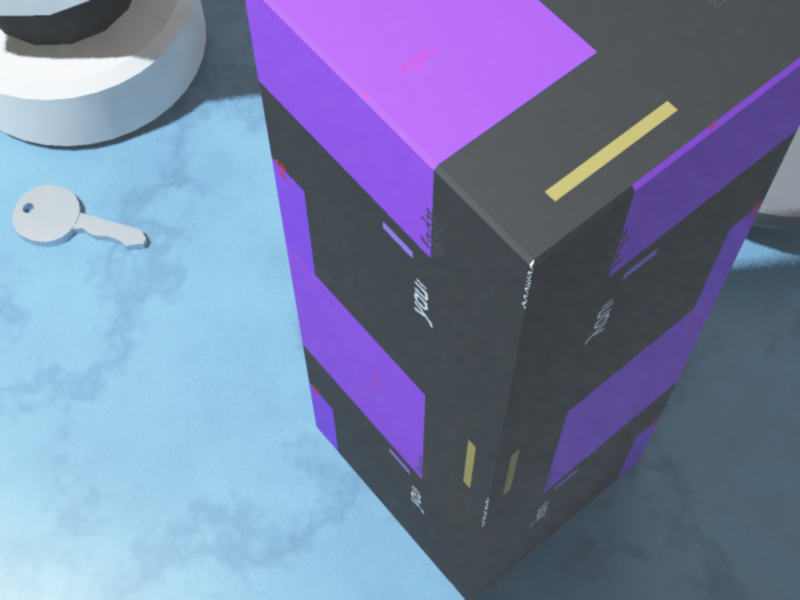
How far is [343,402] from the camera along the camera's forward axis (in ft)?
1.133

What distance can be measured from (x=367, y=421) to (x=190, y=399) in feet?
0.289

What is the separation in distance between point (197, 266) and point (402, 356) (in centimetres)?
16.8

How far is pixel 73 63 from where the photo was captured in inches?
16.53

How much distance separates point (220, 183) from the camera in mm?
439

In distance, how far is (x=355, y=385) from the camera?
0.322m

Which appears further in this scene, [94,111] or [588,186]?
[94,111]

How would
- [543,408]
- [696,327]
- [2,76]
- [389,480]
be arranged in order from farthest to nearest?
[2,76], [389,480], [696,327], [543,408]

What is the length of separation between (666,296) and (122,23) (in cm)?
24.3

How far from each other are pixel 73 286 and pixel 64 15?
0.089 m

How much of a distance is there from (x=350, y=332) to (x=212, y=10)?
22.2 cm

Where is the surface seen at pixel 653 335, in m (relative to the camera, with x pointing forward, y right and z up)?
(0.277, 0.056, -0.008)

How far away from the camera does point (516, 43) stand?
20.7cm

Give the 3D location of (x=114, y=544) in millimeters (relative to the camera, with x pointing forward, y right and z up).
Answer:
(380, -86, -74)

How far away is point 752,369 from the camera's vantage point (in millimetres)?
406

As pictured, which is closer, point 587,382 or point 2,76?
point 587,382

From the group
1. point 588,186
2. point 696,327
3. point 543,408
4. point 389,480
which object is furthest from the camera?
point 389,480

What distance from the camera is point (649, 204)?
20.5cm

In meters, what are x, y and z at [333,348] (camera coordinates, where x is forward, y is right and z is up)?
(0.318, -0.017, -0.012)

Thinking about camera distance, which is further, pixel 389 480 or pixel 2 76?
pixel 2 76

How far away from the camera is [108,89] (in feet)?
1.381

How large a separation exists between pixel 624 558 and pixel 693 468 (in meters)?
0.037

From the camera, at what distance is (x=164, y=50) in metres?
0.427
